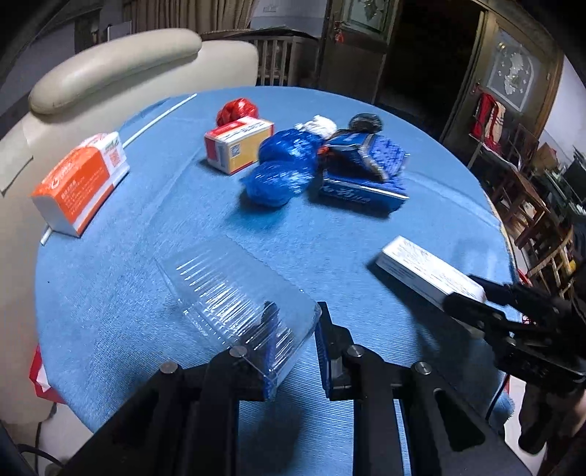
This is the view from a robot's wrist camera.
**Question:** Looking at this photo, what's the depth of the blue carton located at <362, 171> in centimetres? Don't use digits.
**Answer:** Twenty-one centimetres

**Question:** what is distance of pixel <206, 79> to the camera
(Unit: centimetres) Don't use digits.
**Answer:** Fifty-four centimetres

**Question:** Tell me the distance between the camera and the white stick located at <158, 119>. (Unit: centimetres) Don't use digits.
**Answer:** Thirty-seven centimetres

**Question:** How far does the white box located at <425, 269> lie from the point of view of this shot in centimetres? Don't use digits.
**Answer:** Sixteen centimetres

**Question:** Please report the distance between the lens and the red crumpled ball located at <236, 109>. (Unit: centimetres) Don't use digits.
**Answer:** Twenty-seven centimetres

